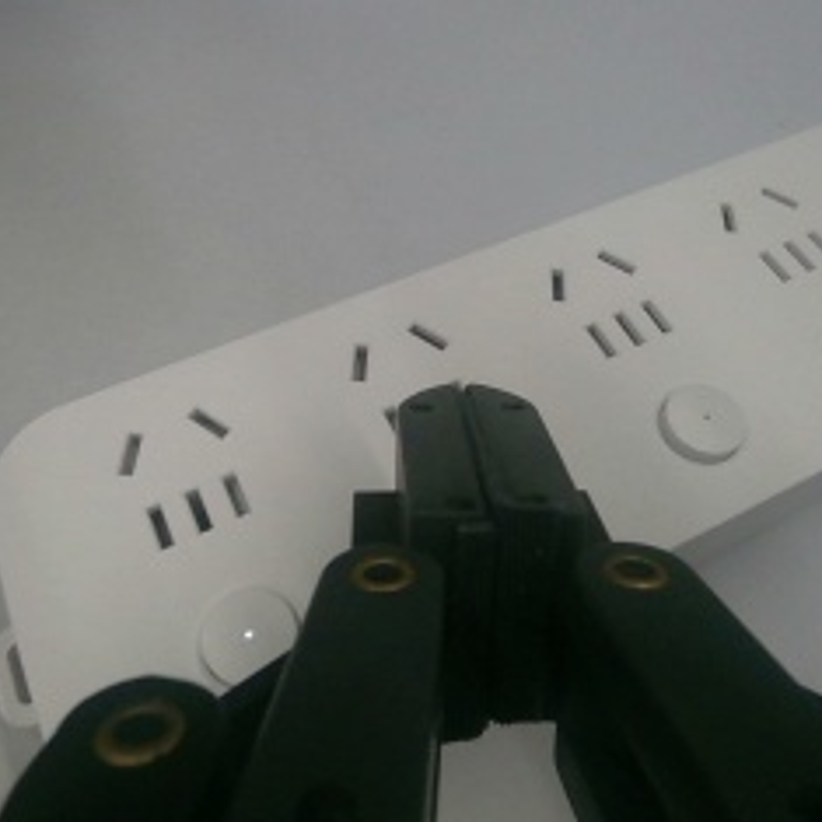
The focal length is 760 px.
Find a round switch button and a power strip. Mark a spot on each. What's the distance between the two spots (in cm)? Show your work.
Round switch button: at (704, 428), depth ≈ 13.1 cm
Power strip: at (739, 327), depth ≈ 14.4 cm
Difference across the image ≈ 2.2 cm
Depth difference = 14.4 − 13.1 = 1.3 cm
Total distance = √(difference across the image² + depth difference²) = √(2.2² + 1.3²) = 2.6 cm
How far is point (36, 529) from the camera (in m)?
0.12
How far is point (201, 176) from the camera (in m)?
0.20
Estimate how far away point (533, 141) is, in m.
0.21
